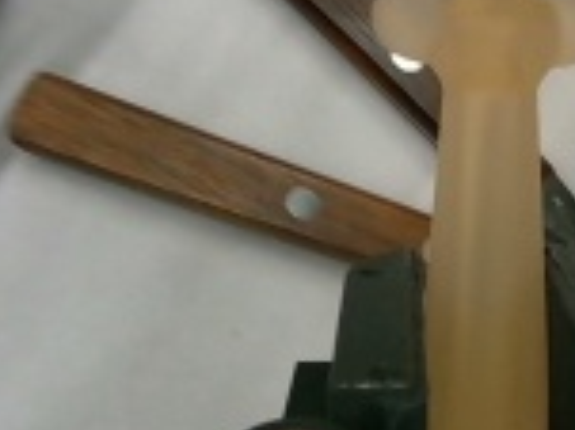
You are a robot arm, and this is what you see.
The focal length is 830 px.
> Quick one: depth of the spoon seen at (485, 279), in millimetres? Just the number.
77
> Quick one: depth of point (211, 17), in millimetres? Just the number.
185
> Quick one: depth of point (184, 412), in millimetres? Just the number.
161
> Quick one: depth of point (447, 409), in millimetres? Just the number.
79
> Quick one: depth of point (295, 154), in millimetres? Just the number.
174
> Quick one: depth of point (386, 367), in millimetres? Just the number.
72
